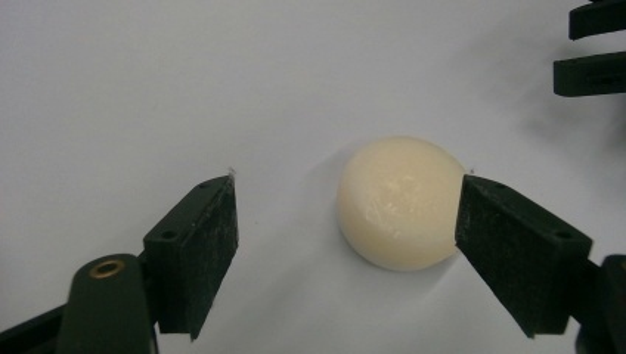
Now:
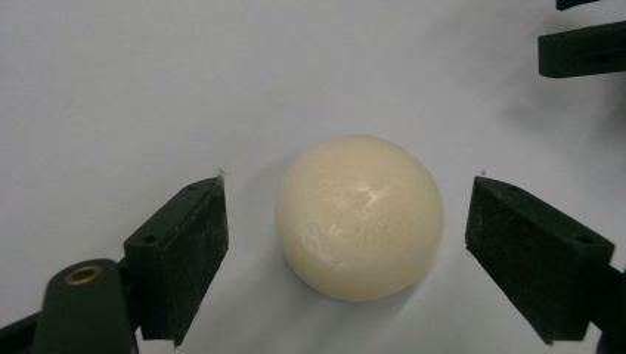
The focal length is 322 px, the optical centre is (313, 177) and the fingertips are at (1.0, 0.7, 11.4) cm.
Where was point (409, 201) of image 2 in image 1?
[448, 188]
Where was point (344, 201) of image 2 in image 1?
[397, 186]
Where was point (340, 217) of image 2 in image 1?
[394, 198]
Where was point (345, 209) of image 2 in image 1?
[398, 192]
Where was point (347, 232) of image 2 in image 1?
[401, 209]
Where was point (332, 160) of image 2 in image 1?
[385, 154]
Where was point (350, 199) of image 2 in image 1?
[402, 185]
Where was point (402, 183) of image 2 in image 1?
[440, 175]
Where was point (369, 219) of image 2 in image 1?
[418, 200]
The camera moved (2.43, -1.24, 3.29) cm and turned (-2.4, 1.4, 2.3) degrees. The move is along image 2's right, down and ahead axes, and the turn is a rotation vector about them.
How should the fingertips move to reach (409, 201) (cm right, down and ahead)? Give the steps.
In image 1: (448, 188)
Lens distortion: small
With the camera's turn undone = (448, 188) rotated by (2.4, -1.4, -2.3) degrees = (439, 169)
Shift in y = 169 − 201 = -32 px
Pixels from centre = 169 − 177 = -8 px
Depth = (focal length × move down − pixels from centre × move ahead) ÷ shift = (322 × (-1.24) − (-8) × 3.29) ÷ (-32) = (-399.28 − (-26.32)) ÷ (-32) = -372.96 ÷ (-32) = 11.7 cm
Right of the camera = (x − centre x) × depth ÷ focal length = (409 − 313) × 11.7 ÷ 322 = 3.5 cm
Down from the camera = (y − centre y) × depth ÷ focal length = (201 − 177) × 11.7 ÷ 322 = 0.9 cm
Offset = (right, down, depth) − fingertips = (3.5, 0.9, 11.7) − (1.0, 0.7, 11.4) = (2.5, 0.2, 0.3) cm
Would the fingertips close on that exact spot? maybe
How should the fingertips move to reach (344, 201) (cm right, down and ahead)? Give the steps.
In image 1: (397, 186)
Lens distortion: small
With the camera's turn undone = (397, 186) rotated by (2.4, -1.4, -2.3) degrees = (389, 169)
Shift in x = 389 − 344 = 45 px
Pixels from centre = 389 − 313 = 76 px
Depth = (focal length × move right − pixels from centre × move ahead) ÷ shift = (322 × 2.43 − 76 × 3.29) ÷ 45 = (782.46 − 250.04) ÷ 45 = 532.42 ÷ 45 = 11.8 cm
Right of the camera = (x − centre x) × depth ÷ focal length = (344 − 313) × 11.8 ÷ 322 = 1.1 cm
Down from the camera = (y − centre y) × depth ÷ focal length = (201 − 177) × 11.8 ÷ 322 = 0.9 cm
Offset = (right, down, depth) − fingertips = (1.1, 0.9, 11.8) − (1.0, 0.7, 11.4) = (0.1, 0.2, 0.4) cm
Would the fingertips close on that exact spot? yes
